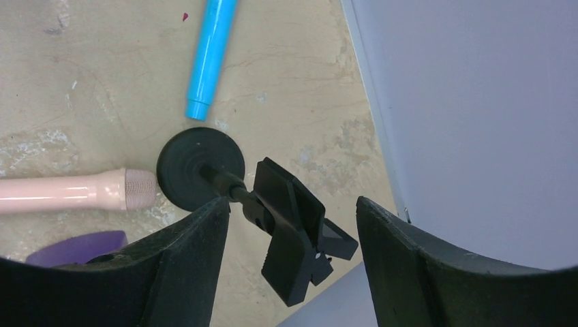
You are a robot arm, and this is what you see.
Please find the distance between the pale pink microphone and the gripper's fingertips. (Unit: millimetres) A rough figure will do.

240 millimetres

